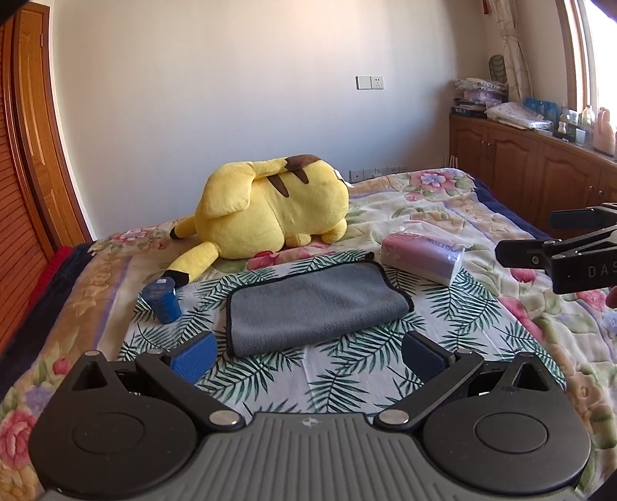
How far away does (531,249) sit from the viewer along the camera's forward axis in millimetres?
127

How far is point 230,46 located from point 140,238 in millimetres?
1132

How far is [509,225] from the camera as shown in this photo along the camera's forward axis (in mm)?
683

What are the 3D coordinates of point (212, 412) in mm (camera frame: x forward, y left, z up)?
(62, 25, -36)

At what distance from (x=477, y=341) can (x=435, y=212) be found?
499 mm

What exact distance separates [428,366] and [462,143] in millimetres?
1873

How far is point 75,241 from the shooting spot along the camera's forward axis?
1.265m

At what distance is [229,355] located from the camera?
0.398m

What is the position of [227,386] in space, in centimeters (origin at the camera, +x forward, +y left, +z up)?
(34.4, 11.1, -15.7)

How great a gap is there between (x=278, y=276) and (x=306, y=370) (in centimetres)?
23.5

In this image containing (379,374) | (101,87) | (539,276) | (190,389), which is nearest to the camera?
(190,389)

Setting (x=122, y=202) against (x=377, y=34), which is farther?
(x=122, y=202)

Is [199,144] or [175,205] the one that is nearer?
[199,144]

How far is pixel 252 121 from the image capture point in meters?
1.392

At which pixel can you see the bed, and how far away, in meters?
(482, 328), 0.386 meters

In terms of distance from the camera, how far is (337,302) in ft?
1.506

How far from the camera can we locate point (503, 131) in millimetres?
1142

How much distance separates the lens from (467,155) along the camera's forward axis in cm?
151.0
